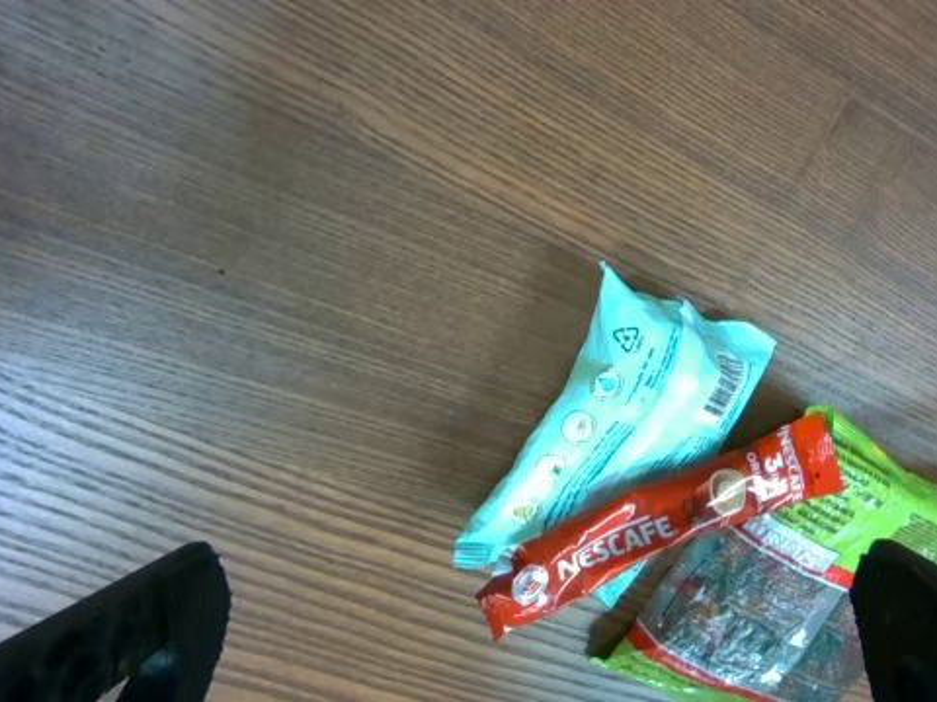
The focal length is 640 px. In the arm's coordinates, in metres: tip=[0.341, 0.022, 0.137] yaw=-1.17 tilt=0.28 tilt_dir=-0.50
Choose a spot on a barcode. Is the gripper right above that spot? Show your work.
Barcode: at (731, 367)
Going straight down, the gripper lands at: (452, 330)
Error right in the image ≈ 0.102 m
Error up in the image ≈ -0.013 m
Image right, in the arm's axes = (cos(yaw), sin(yaw)) = (cos(-1.17), sin(-1.17)) = (0.390, -0.921)
Image up, in the arm's axes = (-sin(yaw), cos(yaw)) = (0.921, 0.390)
Move = error right · image right + error up · image up = 0.102 · (0.390, -0.921) + (-0.013) · (0.921, 0.390) = (0.028, -0.099) m
Target = tip + move = (0.341, 0.022) + (0.028, -0.099) = (0.369, -0.077) m
Distance to move = √(0.028² + (-0.099)²) = 0.103 m
Lined up (within 0.02 m)? 0.103 ≥ 0.02, so no
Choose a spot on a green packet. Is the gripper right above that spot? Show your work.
Green packet: at (744, 632)
Going straight down, the gripper lands at: (452, 330)
Error right in the image ≈ 0.125 m
Error up in the image ≈ -0.142 m
Image right, in the arm's axes = (cos(yaw), sin(yaw)) = (cos(-1.17), sin(-1.17)) = (0.390, -0.921)
Image up, in the arm's axes = (-sin(yaw), cos(yaw)) = (0.921, 0.390)
Move = error right · image right + error up · image up = 0.125 · (0.390, -0.921) + (-0.142) · (0.921, 0.390) = (-0.082, -0.171) m
Target = tip + move = (0.341, 0.022) + (-0.082, -0.171) = (0.259, -0.149) m
Distance to move = √((-0.082)² + (-0.171)²) = 0.190 m
Lined up (within 0.02 m)? 0.190 ≥ 0.02, so no
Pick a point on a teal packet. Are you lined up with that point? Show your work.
Teal packet: at (641, 418)
Going straight down, the gripper lands at: (452, 330)
Error right in the image ≈ 0.064 m
Error up in the image ≈ -0.027 m
Image right, in the arm's axes = (cos(yaw), sin(yaw)) = (cos(-1.17), sin(-1.17)) = (0.390, -0.921)
Image up, in the arm's axes = (-sin(yaw), cos(yaw)) = (0.921, 0.390)
Move = error right · image right + error up · image up = 0.064 · (0.390, -0.921) + (-0.027) · (0.921, 0.390) = (0.000, -0.069) m
Target = tip + move = (0.341, 0.022) + (0.000, -0.069) = (0.341, -0.047) m
Distance to move = √(0.000² + (-0.069)²) = 0.069 m
Lined up (within 0.02 m)? 0.069 ≥ 0.02, so no
